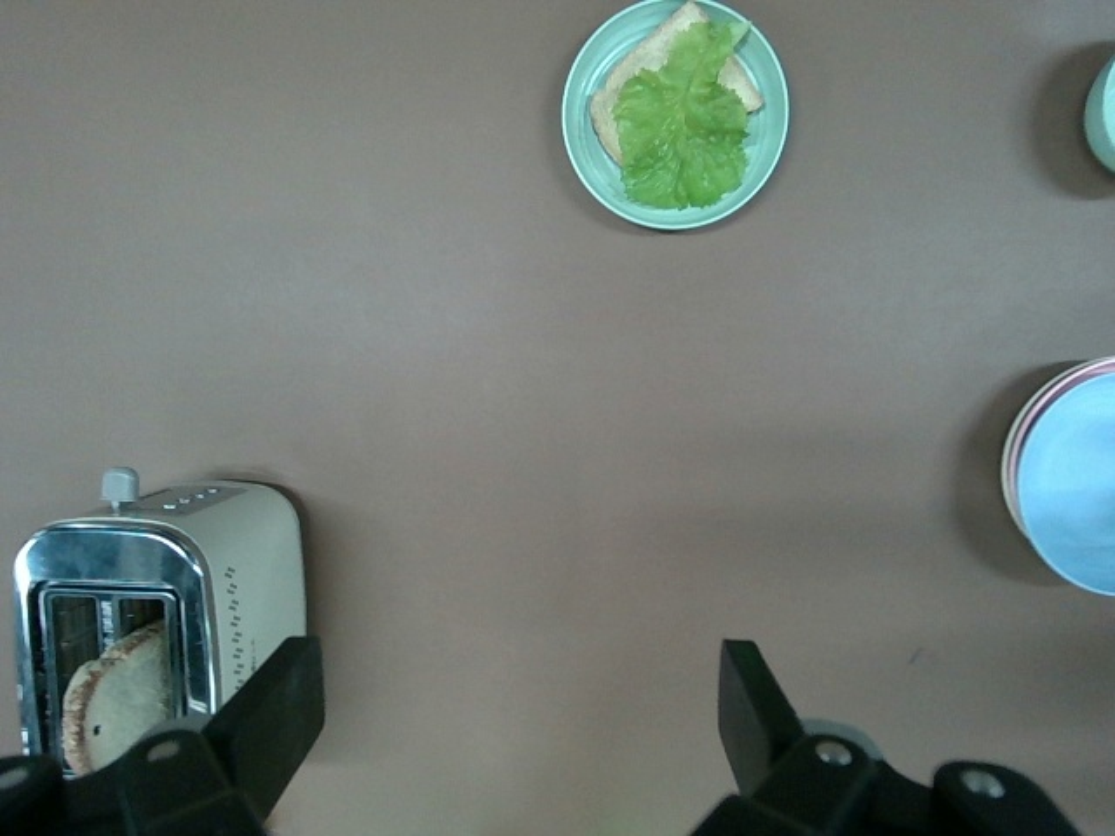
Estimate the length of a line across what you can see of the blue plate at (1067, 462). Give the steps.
Actual size ≈ 16.6 cm
Edge pixels: (1066, 392), (1066, 579)
Size in pixels = 579 - 392 = 187 px
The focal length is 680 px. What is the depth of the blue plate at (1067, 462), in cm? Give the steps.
Distance from the camera = focal length * actual size / size in pixels = 680 * 16.6 / 187 = 60.4 cm
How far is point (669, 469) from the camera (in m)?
0.644
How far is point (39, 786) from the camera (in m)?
0.099
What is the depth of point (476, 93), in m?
0.616
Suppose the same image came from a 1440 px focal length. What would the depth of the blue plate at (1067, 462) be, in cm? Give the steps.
Distance from the camera = focal length * actual size / size in pixels = 1440 * 16.6 / 187 = 127.8 cm
